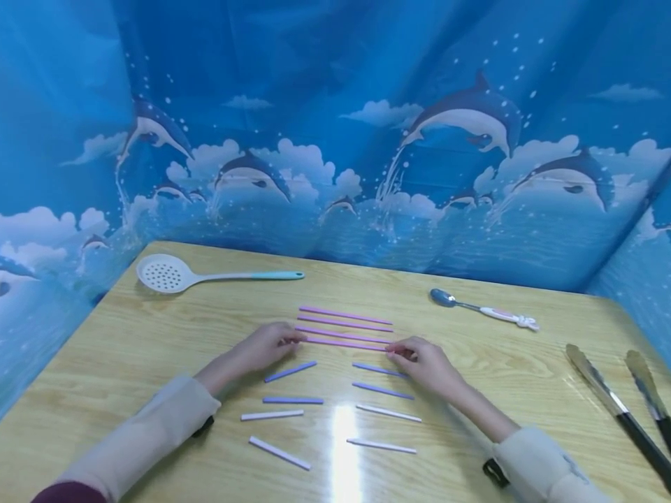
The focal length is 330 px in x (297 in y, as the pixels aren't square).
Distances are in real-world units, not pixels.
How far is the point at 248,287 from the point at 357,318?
220mm

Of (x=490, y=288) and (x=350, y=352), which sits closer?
(x=350, y=352)

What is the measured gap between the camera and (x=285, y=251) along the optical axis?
0.731 meters

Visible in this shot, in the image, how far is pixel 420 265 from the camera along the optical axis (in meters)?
0.730

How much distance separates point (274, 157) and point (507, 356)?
56.3cm

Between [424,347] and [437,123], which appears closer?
[424,347]

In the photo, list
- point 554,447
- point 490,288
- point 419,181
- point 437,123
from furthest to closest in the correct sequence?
point 490,288
point 419,181
point 437,123
point 554,447

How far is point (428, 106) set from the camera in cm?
53.5

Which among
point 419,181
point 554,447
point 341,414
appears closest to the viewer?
point 554,447

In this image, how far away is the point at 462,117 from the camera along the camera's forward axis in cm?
53.5

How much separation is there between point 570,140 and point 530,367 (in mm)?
416

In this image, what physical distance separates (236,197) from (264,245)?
0.135 meters

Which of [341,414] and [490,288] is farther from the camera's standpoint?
[490,288]

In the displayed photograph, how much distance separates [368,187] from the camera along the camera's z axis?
0.633 metres

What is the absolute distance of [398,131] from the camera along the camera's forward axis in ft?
1.838

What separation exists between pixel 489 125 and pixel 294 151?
0.316 metres

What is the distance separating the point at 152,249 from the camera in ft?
2.290

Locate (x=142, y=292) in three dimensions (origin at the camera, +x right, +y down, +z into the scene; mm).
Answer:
(-369, 86, 599)

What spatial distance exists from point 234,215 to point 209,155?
0.147 metres

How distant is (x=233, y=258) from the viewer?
70.5 centimetres

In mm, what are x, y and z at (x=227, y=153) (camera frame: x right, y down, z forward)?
(-204, -205, 607)

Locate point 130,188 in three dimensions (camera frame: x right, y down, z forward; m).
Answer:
(-0.379, -0.129, 0.576)

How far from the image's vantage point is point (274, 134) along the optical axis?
22.99 inches
